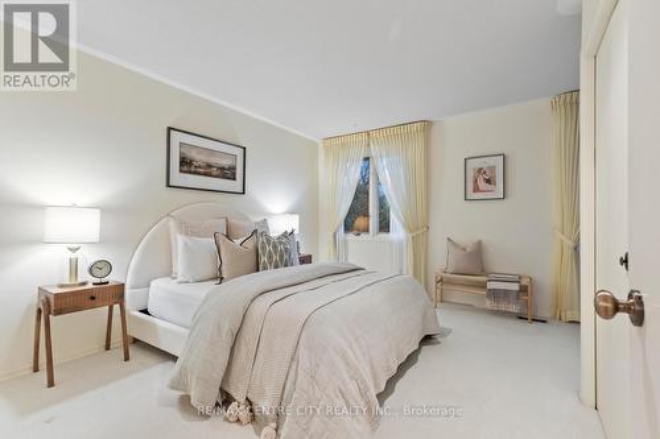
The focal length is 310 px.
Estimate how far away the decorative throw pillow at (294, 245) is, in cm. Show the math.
Edges: (292, 230), (296, 265)
Actual size ≈ 36.1 cm
Apparent size = sqrt((296 - 292)^2 + (265 - 230)^2) = 35 px
Depth = focal length * actual size / apparent size = 310 * 36.1 / 35 = 319.7 cm
